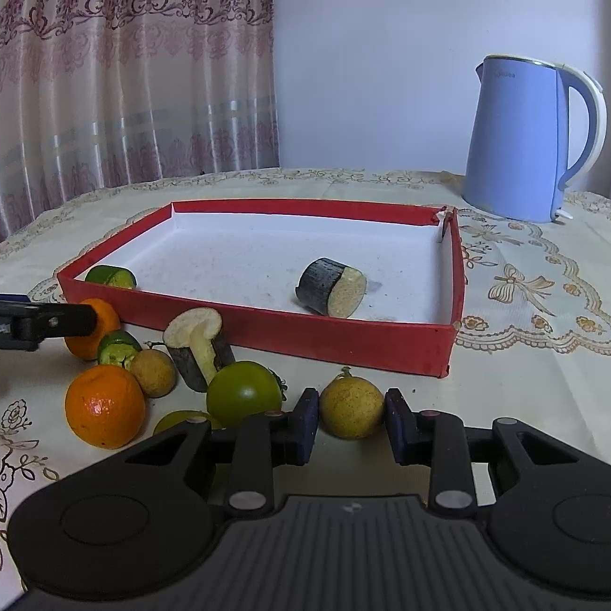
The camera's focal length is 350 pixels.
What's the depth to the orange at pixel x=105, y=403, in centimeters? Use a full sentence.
The camera is separated from the orange at pixel x=105, y=403 by 12.7 cm.
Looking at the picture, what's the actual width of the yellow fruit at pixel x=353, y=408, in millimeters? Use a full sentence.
The real-world width of the yellow fruit at pixel x=353, y=408 is close to 27 mm.
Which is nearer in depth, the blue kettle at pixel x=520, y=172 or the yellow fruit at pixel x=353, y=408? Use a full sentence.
Measured from the camera, the closer of the blue kettle at pixel x=520, y=172 and the yellow fruit at pixel x=353, y=408 is the yellow fruit.
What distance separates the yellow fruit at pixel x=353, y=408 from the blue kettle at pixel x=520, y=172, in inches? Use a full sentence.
A string stretched from the yellow fruit at pixel x=353, y=408 to the blue kettle at pixel x=520, y=172 would measure 16.3 in.
